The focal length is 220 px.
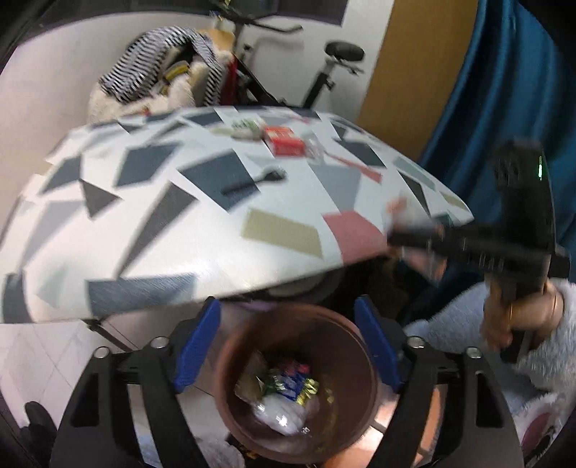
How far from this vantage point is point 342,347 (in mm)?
372

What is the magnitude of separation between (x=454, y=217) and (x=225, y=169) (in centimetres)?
44.7

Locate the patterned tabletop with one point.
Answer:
[108,230]

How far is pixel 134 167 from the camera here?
279mm

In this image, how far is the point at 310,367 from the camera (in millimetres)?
460

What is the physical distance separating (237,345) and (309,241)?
7.76 inches

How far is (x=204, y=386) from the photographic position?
48.5cm

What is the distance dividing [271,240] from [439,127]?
2.555 feet

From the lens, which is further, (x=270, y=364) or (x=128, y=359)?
(x=270, y=364)

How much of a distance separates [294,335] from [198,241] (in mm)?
298

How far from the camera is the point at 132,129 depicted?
0.385 m

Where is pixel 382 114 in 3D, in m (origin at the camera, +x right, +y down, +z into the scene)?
(0.353, -0.462, 0.668)

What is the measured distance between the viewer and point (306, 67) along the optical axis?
1.071 metres

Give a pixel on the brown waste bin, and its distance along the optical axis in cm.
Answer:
[364,403], 29.9 cm

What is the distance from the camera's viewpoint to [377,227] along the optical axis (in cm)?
28.2

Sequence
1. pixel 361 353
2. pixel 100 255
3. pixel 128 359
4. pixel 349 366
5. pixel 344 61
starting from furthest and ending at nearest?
1. pixel 344 61
2. pixel 349 366
3. pixel 361 353
4. pixel 100 255
5. pixel 128 359

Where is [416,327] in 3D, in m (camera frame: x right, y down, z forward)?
(0.262, 0.177, 0.366)

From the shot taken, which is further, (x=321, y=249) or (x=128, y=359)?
(x=321, y=249)

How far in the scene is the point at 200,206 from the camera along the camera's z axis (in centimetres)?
24.5
